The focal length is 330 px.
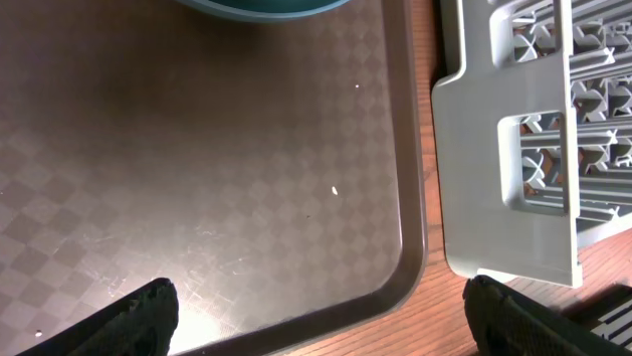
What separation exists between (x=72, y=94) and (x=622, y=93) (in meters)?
0.476

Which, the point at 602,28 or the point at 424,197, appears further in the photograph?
the point at 602,28

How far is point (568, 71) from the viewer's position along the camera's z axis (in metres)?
0.180

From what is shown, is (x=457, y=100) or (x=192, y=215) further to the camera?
(x=457, y=100)

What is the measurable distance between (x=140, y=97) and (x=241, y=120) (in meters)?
0.058

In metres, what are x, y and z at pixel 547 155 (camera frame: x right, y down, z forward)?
(0.217, -0.021, 0.301)

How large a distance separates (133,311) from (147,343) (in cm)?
1.4

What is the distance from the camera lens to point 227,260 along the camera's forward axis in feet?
0.686

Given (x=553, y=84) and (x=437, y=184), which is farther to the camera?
(x=437, y=184)

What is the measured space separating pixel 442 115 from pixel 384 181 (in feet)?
0.238

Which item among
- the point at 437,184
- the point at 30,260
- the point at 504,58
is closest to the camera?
the point at 30,260

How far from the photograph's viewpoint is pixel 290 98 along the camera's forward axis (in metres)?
0.220

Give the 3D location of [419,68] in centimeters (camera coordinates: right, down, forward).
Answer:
(8.3, -8.8, 26.0)

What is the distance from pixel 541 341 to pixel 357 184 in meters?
0.183

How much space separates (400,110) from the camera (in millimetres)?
251

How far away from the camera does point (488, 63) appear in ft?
0.710

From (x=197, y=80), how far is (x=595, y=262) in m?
0.468

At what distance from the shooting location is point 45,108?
0.169 m

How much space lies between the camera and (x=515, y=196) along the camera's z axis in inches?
8.85

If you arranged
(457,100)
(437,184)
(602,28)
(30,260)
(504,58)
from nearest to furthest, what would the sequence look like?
1. (30,260)
2. (504,58)
3. (457,100)
4. (437,184)
5. (602,28)

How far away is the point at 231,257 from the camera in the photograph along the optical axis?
0.210 meters

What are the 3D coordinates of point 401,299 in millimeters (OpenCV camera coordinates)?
(66, 94, 251)

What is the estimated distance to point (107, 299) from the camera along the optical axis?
184mm
